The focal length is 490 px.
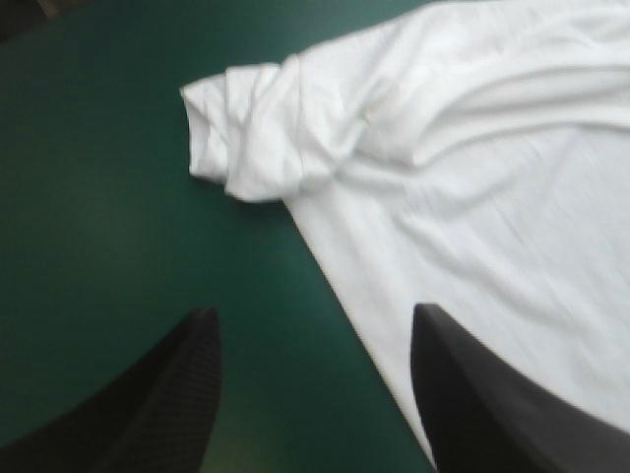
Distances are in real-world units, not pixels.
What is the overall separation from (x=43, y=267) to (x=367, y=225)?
218 mm

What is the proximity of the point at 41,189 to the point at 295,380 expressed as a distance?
0.22 meters

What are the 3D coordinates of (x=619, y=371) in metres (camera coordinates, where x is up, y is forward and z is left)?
(-0.084, 0.261, -0.164)

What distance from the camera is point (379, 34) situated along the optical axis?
0.33 m

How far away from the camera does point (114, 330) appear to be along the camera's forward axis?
31.0cm

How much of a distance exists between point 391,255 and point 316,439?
0.11m

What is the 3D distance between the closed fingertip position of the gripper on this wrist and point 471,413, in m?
0.05

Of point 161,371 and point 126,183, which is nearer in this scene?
point 161,371

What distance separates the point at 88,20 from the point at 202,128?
141 millimetres

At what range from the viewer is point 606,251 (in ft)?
0.90

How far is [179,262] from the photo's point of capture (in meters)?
0.31

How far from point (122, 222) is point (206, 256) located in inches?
2.57

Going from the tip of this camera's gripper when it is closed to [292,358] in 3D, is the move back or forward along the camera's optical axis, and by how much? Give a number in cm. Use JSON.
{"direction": "forward", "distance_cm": 16.9}

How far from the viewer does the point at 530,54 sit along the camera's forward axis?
0.31 meters

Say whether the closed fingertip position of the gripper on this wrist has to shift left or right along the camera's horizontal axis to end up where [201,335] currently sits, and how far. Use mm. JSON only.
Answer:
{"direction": "left", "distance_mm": 24}

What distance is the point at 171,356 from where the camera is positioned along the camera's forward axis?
9.1cm

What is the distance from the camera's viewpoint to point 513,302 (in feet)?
0.91

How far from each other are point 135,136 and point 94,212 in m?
0.06

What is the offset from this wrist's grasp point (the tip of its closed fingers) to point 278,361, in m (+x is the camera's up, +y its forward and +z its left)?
(-0.057, 0.169, 0.021)

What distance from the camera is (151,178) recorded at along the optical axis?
333mm

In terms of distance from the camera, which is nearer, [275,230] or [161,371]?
[161,371]

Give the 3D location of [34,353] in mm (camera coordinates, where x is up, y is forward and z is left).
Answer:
(-90, 315, 177)

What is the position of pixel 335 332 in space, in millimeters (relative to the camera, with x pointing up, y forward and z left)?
(-71, 288, -14)

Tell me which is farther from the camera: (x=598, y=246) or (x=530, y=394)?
(x=598, y=246)

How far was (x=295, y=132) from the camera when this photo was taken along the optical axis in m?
0.32
